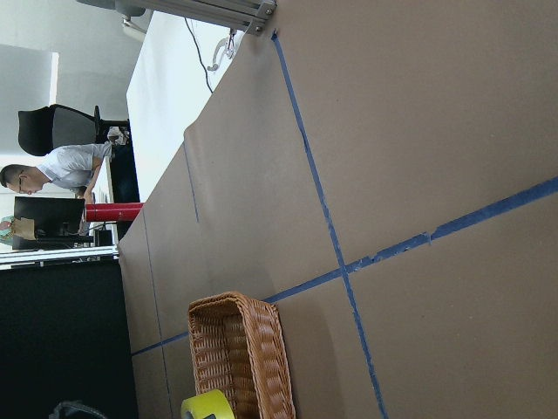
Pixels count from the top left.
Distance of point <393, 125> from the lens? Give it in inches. 15.9
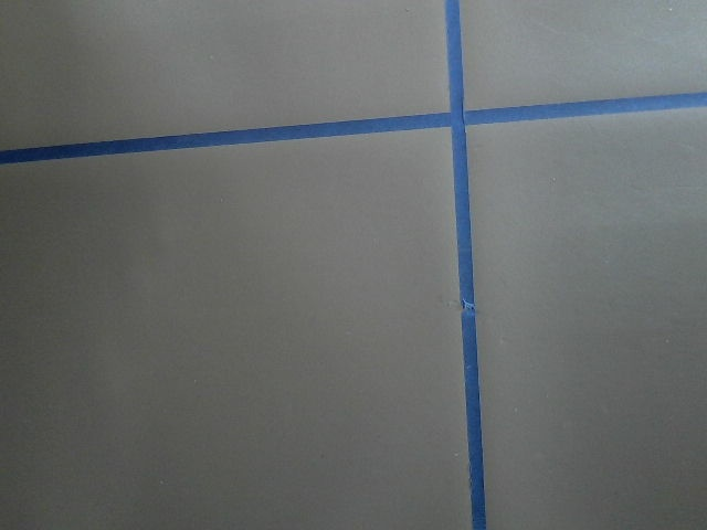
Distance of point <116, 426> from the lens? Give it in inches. 15.7
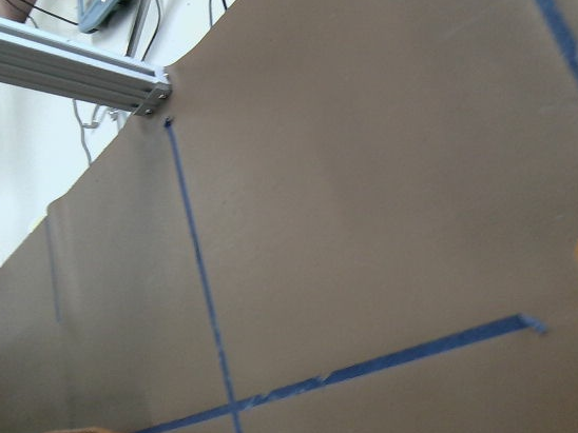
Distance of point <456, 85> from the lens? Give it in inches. 13.9
